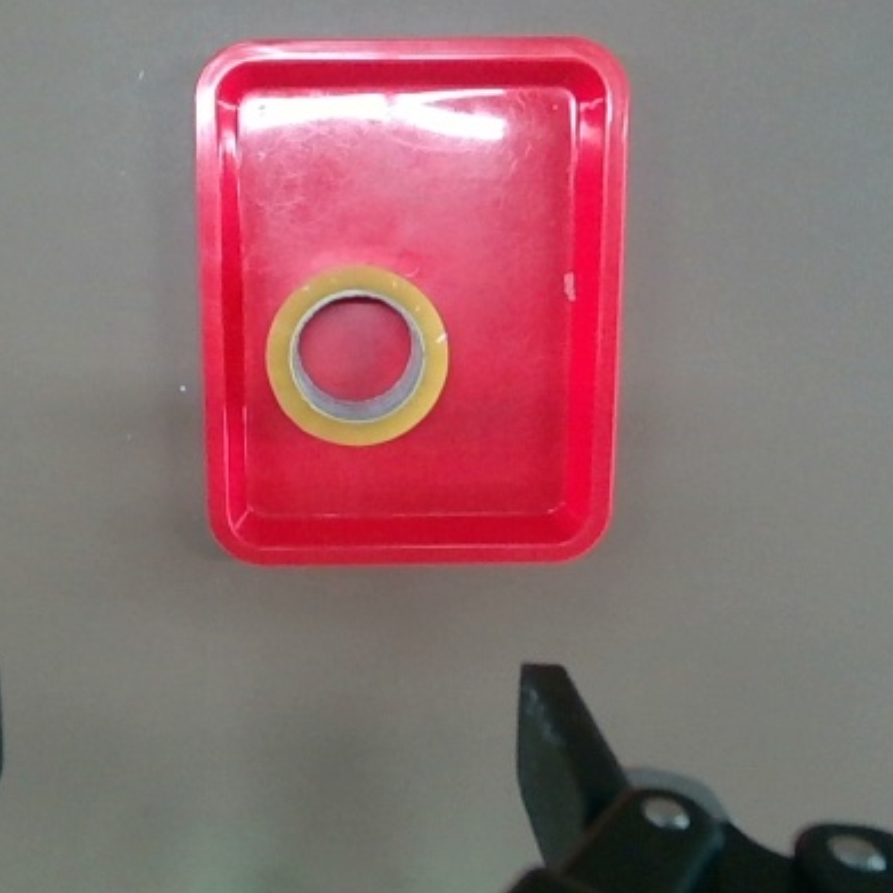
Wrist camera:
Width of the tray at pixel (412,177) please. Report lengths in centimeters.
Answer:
26.7
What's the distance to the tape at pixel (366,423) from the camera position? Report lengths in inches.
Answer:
21.6
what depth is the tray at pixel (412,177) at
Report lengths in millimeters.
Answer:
572
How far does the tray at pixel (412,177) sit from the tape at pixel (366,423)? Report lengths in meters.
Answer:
0.162
